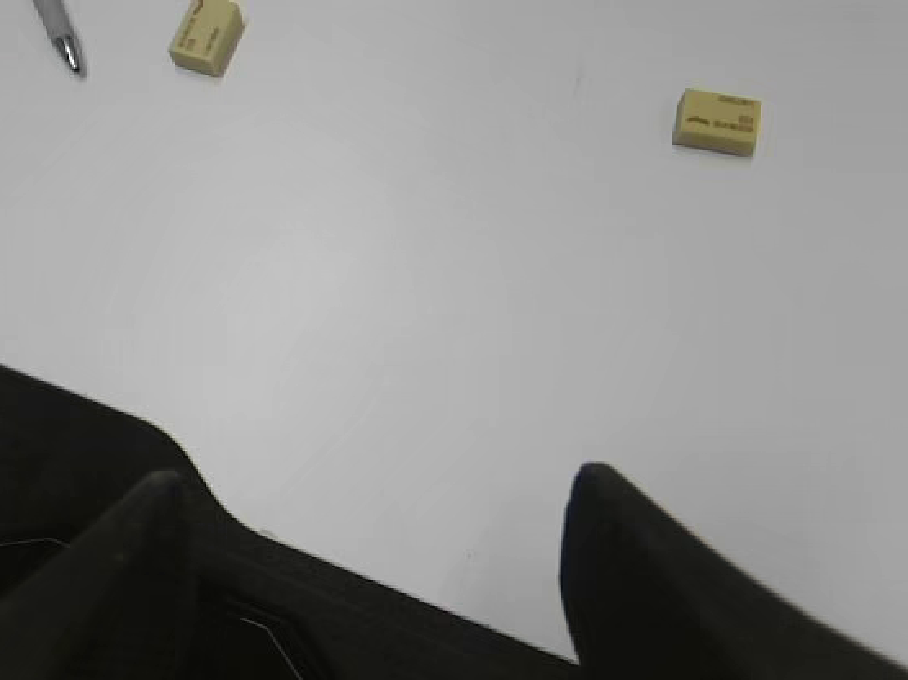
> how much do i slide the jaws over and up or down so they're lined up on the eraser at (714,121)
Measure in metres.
0.145 m right / 0.025 m up
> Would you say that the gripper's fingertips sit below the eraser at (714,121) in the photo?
yes
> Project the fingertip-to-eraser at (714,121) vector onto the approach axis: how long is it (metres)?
approximately 0.246 m
